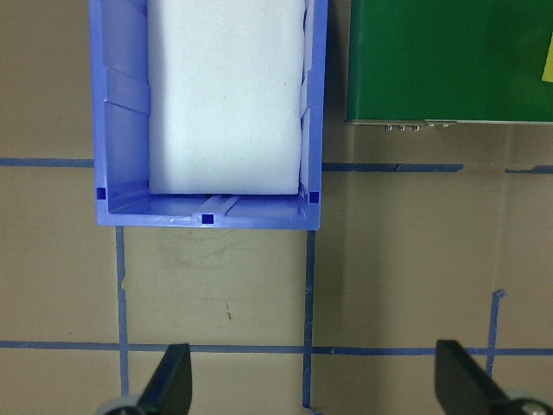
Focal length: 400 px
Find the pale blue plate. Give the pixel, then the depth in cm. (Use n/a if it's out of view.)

n/a

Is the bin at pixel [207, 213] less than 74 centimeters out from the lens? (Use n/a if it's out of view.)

yes

